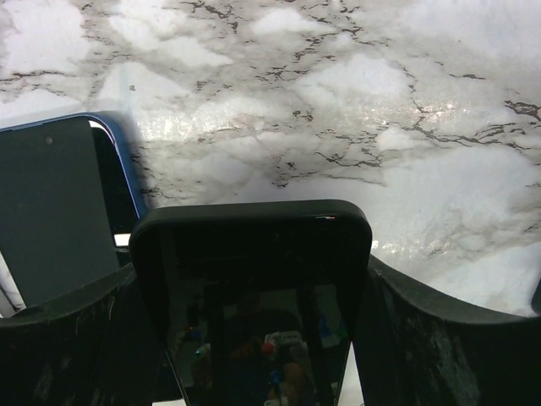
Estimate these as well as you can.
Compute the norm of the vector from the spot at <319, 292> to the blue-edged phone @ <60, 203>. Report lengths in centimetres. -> 11.7
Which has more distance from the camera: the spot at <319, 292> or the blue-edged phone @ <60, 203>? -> blue-edged phone @ <60, 203>
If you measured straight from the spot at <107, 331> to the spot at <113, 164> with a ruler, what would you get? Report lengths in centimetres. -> 7.5
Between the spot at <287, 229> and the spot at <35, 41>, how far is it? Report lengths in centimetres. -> 13.0
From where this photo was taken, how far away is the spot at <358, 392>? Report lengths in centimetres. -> 17.5
